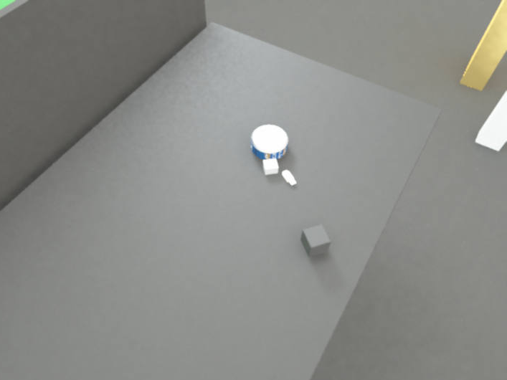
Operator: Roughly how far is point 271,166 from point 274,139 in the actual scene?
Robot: approx. 69mm
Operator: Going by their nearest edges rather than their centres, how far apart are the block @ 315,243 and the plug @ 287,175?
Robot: approx. 129mm
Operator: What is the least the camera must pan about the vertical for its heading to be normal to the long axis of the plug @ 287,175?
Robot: approx. 61 deg
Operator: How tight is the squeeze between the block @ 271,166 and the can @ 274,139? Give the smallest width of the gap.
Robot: approx. 8mm
